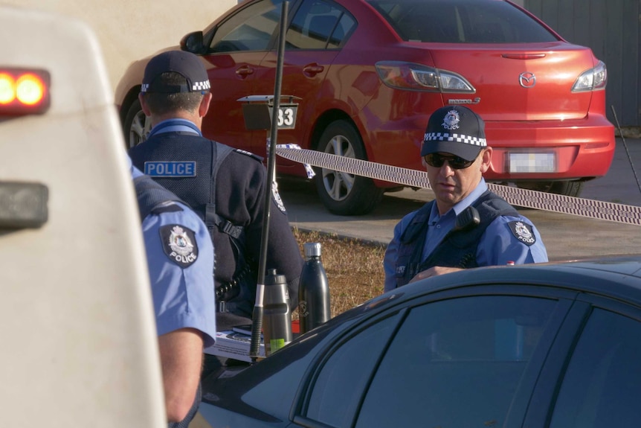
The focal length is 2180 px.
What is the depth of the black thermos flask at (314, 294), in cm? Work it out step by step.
Endpoints: (315, 242), (315, 328)
Real span ≈ 30.0 cm
Span in pixels = 328 − 242 = 86 px
Distance from the camera = focal length × real span ÷ span in pixels = 2180 × 30.0 ÷ 86 = 760.5 cm
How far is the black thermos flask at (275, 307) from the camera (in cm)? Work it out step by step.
Endpoints: (273, 269), (275, 351)
Real span ≈ 27.9 cm
Span in pixels = √((275 − 273)² + (351 − 269)²) = 82 px
Distance from the camera = focal length × real span ÷ span in pixels = 2180 × 27.9 ÷ 82 = 741.7 cm
